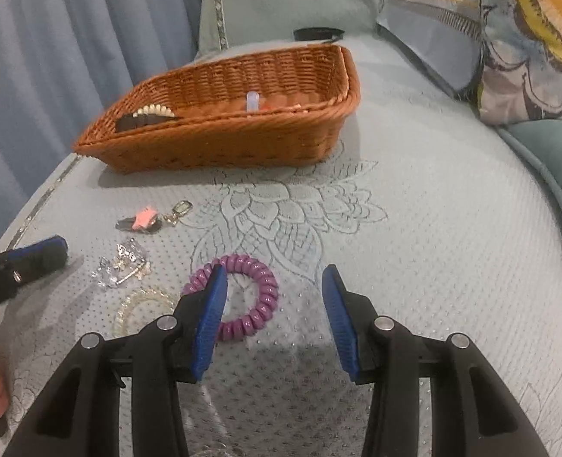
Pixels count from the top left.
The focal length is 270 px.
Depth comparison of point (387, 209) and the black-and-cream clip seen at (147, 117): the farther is the black-and-cream clip seen at (147, 117).
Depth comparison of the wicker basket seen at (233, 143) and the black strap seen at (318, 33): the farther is the black strap.
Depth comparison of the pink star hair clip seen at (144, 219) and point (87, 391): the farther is the pink star hair clip seen at (144, 219).
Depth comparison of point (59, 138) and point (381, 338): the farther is point (59, 138).
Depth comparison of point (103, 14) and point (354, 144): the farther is point (103, 14).
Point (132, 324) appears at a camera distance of 140 mm.
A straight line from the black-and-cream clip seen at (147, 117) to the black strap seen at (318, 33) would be 829 mm long.
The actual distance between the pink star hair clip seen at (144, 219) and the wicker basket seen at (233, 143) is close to 91 mm.
